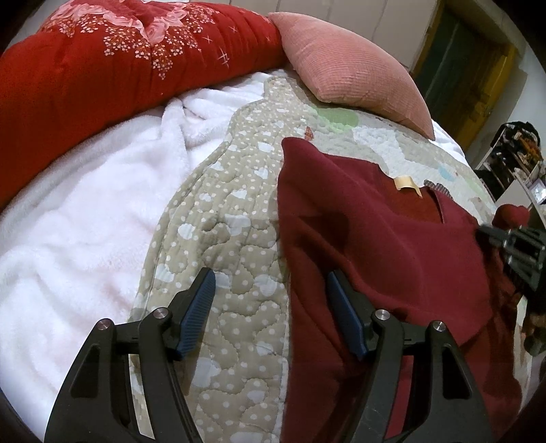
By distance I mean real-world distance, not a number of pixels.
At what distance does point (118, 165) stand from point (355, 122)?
0.328m

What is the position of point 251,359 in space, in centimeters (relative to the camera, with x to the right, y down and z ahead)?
(-1.0, 7.2, 9.3)

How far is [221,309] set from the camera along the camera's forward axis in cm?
10.6

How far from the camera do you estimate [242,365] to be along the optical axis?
90mm

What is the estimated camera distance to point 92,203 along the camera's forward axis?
0.128 m

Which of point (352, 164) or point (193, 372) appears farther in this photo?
point (352, 164)

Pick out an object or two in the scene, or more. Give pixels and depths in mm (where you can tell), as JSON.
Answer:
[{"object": "cluttered shelf", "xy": [515, 153]}, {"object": "bed quilt", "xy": [232, 218], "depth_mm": 142}]

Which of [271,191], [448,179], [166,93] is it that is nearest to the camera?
[271,191]

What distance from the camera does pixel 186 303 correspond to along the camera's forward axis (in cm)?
7.8

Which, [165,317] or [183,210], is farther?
[183,210]

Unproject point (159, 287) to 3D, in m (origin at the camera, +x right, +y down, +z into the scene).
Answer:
(-0.060, 0.035, 0.099)

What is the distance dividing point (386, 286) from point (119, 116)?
290 mm

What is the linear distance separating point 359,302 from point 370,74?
371 millimetres

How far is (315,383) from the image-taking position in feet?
0.263

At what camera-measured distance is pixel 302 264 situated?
121mm

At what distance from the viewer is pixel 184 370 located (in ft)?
0.258

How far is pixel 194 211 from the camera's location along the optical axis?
0.133 m

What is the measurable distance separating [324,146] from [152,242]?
0.213 m
